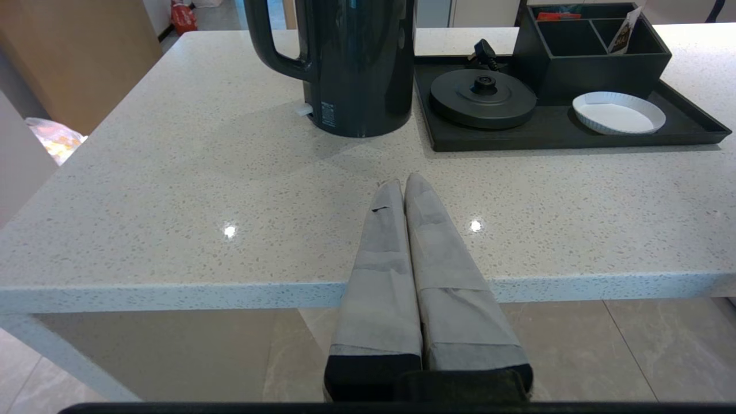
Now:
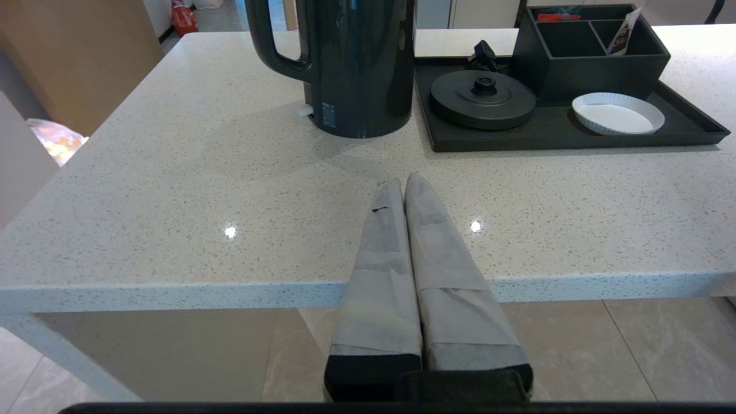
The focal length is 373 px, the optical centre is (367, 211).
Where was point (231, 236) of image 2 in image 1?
[230, 236]
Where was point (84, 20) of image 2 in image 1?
[83, 19]
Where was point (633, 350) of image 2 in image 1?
[633, 349]
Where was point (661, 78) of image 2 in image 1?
[662, 77]
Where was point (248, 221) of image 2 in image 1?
[247, 221]
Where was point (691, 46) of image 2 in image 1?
[692, 45]
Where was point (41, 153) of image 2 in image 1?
[40, 152]
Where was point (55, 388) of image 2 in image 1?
[55, 388]
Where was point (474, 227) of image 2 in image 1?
[474, 227]
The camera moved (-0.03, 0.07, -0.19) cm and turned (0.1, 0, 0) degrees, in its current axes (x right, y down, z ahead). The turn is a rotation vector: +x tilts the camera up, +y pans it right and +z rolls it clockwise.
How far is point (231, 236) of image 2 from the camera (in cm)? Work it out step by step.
In image 1: (230, 236)
Lens distortion: small
Corrected for the turn = (230, 236) rotated by (-0.1, 0, 0) degrees = (230, 237)
Parallax in x = 230 - 231 = -1 px, too small to triangulate
Depth by eye ≈ 34.9 cm
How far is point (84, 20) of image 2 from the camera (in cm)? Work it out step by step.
In image 1: (83, 19)
Lens distortion: small
Corrected for the turn = (83, 19) rotated by (-0.1, 0, 0) degrees = (83, 20)
Parallax in x = 83 - 84 = -1 px, too small to triangulate
Depth by eye ≈ 134.7 cm
